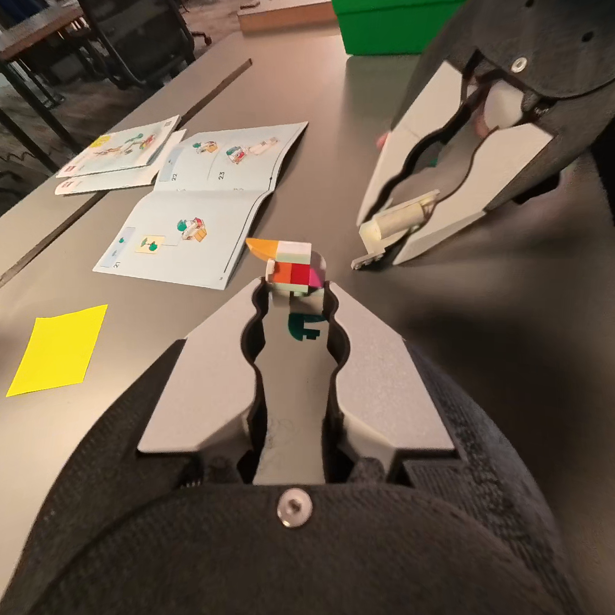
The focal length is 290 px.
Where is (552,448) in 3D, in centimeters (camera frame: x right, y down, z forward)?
(11.9, 6.9, 14.2)

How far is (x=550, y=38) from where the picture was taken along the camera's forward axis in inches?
5.28

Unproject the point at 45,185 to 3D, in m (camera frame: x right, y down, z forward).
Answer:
(-0.418, -0.193, 0.446)

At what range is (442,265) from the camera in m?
0.210

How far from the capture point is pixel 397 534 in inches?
1.84

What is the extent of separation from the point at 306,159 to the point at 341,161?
0.139 feet

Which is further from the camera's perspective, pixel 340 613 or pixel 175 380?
pixel 175 380

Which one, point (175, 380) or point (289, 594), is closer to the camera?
point (289, 594)

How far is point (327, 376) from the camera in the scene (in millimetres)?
185

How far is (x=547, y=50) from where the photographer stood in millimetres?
136

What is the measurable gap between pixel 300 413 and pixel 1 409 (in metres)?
0.260

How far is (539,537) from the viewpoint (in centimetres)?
5.1

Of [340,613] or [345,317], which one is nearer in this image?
[340,613]

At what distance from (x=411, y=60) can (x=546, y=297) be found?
0.366 meters

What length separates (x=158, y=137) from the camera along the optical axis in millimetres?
429

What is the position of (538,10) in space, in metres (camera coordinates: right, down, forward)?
(0.103, -0.133, 0.134)

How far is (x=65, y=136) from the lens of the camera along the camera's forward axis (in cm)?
187.8

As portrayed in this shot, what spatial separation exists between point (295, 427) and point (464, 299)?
13.7cm

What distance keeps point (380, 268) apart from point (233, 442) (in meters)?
0.181

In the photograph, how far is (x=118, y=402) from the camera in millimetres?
71

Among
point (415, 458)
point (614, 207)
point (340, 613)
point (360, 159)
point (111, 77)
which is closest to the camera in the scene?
point (340, 613)

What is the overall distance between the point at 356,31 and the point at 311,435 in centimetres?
49.5

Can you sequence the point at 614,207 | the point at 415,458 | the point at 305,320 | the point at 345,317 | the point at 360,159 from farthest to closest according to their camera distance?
the point at 360,159
the point at 614,207
the point at 305,320
the point at 345,317
the point at 415,458
